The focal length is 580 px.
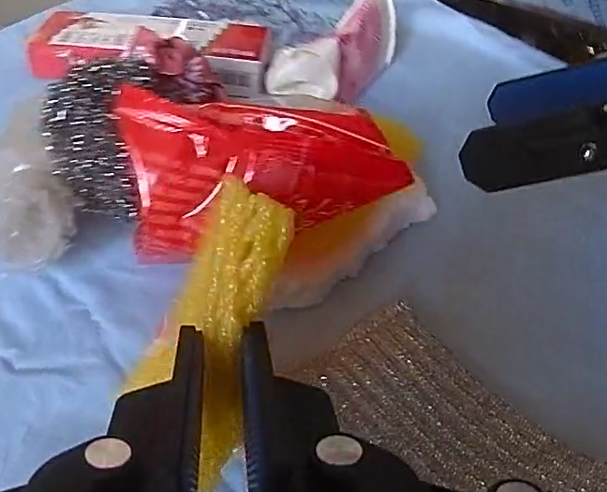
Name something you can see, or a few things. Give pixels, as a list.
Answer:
- clear plastic scrap (11, 208)

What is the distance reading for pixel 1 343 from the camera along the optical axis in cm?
19.3

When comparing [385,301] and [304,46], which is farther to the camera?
[304,46]

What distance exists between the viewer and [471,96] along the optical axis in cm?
32.0

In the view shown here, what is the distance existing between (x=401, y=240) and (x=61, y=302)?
0.140 m

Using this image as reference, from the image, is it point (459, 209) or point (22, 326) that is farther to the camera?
point (459, 209)

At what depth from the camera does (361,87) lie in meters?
0.309

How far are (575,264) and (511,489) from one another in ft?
0.607

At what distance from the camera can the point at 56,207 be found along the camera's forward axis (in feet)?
0.653

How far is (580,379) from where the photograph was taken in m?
0.195

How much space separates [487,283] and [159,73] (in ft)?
0.505

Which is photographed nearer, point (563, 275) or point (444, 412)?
point (444, 412)

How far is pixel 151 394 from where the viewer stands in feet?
0.320

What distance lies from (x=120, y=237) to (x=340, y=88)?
0.437ft

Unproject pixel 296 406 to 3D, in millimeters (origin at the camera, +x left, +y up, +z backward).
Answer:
(1, -27, -96)

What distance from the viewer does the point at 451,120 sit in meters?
0.303

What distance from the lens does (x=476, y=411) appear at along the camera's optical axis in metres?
0.180

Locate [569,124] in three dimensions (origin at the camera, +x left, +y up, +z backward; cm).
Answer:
(-7.3, 3.1, -14.4)
